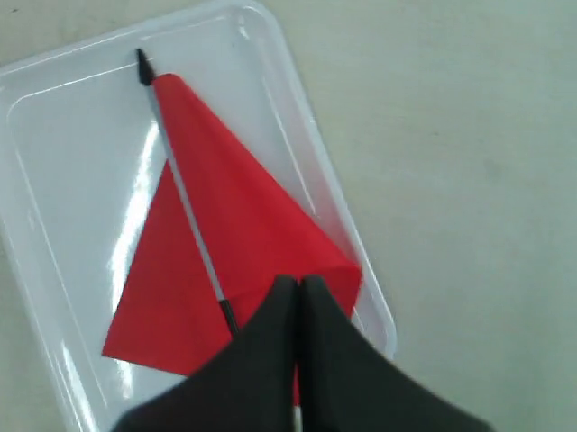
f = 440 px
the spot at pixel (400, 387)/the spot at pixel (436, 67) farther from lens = The spot at pixel (436, 67).
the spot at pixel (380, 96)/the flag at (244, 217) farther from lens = The spot at pixel (380, 96).
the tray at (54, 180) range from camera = 28 centimeters.
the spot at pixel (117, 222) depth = 28 centimeters.
